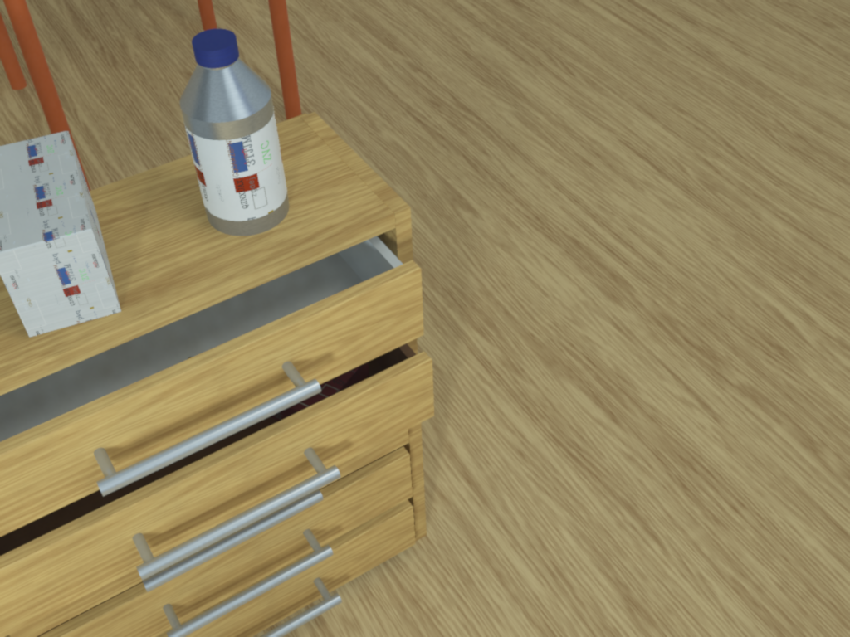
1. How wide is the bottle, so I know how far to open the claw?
About 2.5 inches
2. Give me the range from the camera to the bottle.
About 26.6 inches
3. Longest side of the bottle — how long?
About 6.0 inches
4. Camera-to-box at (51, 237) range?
About 24.5 inches
